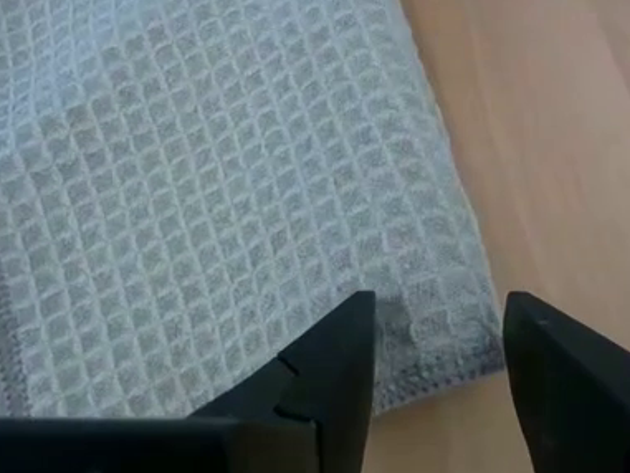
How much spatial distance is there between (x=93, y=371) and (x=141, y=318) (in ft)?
0.06

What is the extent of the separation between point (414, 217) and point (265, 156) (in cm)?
4.7

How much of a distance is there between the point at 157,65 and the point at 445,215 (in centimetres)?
9.9

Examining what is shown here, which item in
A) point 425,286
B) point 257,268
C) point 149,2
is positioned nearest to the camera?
point 425,286

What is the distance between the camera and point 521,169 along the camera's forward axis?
0.453ft

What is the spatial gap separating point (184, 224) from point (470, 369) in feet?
0.28

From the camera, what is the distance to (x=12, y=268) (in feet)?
0.52

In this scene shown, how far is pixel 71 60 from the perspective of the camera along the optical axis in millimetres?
173

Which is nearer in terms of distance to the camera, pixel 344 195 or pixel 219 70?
pixel 344 195

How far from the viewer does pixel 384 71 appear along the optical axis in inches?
5.35

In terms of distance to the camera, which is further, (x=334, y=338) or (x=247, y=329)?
(x=247, y=329)

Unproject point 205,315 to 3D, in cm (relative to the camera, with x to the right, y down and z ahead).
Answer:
(-2.7, 2.0, 14.2)

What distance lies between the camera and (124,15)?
0.17 metres

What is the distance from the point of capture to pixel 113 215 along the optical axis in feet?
0.52

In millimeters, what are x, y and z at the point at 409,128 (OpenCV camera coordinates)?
(23, -26, 128)

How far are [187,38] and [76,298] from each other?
8.0cm

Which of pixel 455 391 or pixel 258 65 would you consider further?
pixel 258 65

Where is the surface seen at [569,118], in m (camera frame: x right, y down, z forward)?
(0.070, -0.032, 0.138)

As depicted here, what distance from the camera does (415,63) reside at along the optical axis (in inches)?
5.44

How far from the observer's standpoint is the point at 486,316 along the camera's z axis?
11.2 centimetres

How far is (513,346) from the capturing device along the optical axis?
94 mm

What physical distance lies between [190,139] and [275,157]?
2.8 cm

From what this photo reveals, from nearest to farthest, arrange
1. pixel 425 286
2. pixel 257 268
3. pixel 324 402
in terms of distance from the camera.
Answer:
1. pixel 324 402
2. pixel 425 286
3. pixel 257 268
